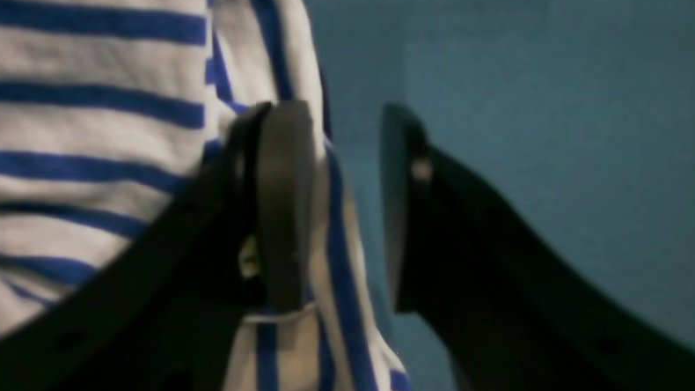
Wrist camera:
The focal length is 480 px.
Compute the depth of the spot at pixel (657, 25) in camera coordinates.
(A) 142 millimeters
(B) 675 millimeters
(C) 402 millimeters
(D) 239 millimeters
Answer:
(A) 142 millimeters
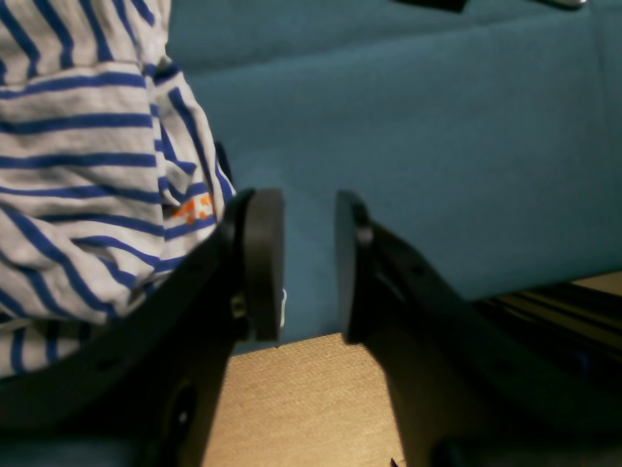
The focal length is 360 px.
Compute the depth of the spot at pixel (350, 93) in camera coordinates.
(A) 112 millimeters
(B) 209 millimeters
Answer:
(B) 209 millimeters
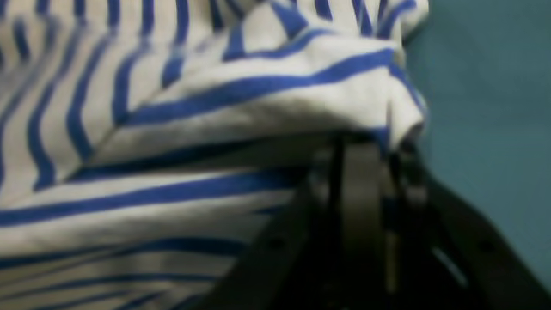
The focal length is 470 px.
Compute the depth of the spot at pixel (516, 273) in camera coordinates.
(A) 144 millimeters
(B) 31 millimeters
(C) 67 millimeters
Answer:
(C) 67 millimeters
